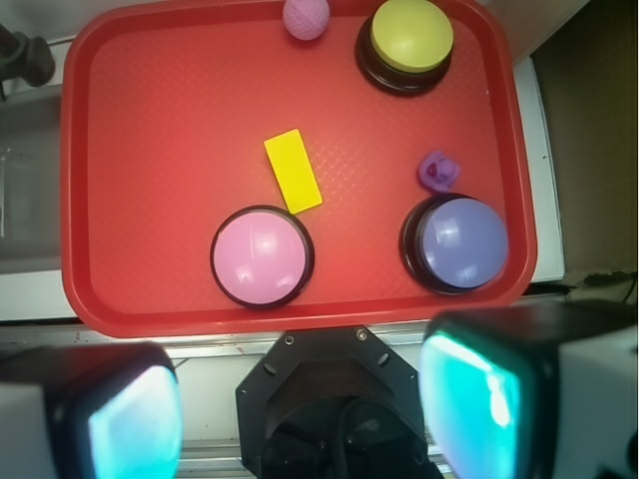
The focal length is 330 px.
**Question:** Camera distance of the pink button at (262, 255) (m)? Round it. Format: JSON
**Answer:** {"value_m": 0.26}

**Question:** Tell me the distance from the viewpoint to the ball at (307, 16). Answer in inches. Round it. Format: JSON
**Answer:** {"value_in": 11}

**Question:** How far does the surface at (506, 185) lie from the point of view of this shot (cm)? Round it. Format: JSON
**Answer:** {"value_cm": 29}

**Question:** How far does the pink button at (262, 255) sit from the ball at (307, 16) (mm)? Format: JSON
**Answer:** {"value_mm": 217}

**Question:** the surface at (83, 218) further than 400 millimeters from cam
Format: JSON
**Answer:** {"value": false}

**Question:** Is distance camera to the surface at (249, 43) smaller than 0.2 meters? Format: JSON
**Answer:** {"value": false}

